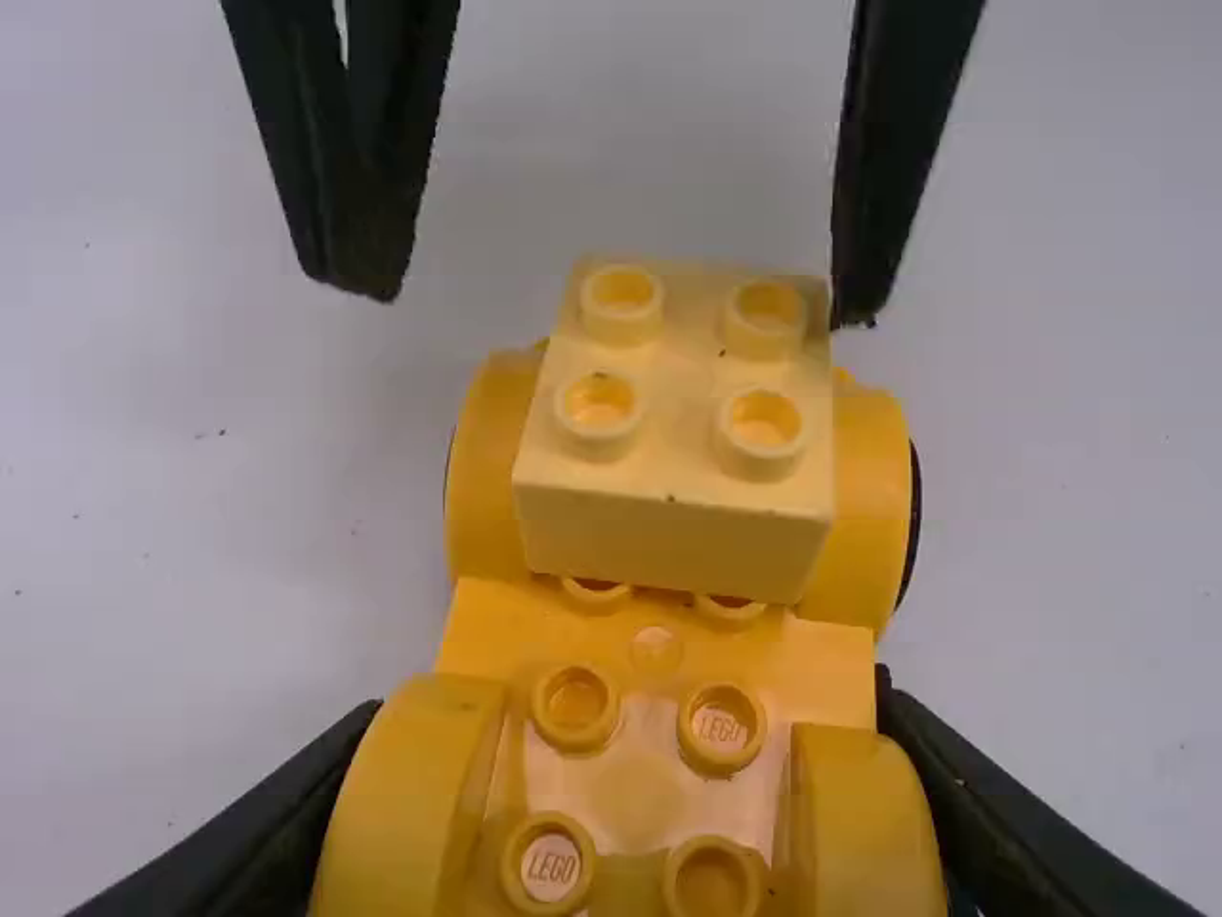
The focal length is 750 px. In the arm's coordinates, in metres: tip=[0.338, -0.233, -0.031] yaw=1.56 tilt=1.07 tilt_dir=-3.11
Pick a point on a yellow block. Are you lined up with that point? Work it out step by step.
Yellow block: at (673, 469)
Going straight down, the gripper lands at: (631, 736)
Gap right in the image ≈ 0.007 m
Gap up in the image ≈ 0.017 m
Image right, in the arm's axes = (cos(yaw), sin(yaw)) = (cos(1.56), sin(1.56)) = (0.011, 1.000)
Image up, in the arm's axes = (-sin(yaw), cos(yaw)) = (-1.000, 0.011)
Move = gap right × image right + gap up × image up = 0.007 × (0.011, 1.000) + 0.017 × (-1.000, 0.011) = (-0.017, 0.007) m
New position = tip + move = (0.338, -0.233) + (-0.017, 0.007) = (0.321, -0.226) m
Length of the move = √((-0.017)² + 0.007²) = 0.018 m
Lined up (within 0.02 m)? 0.018 < 0.02, so yes
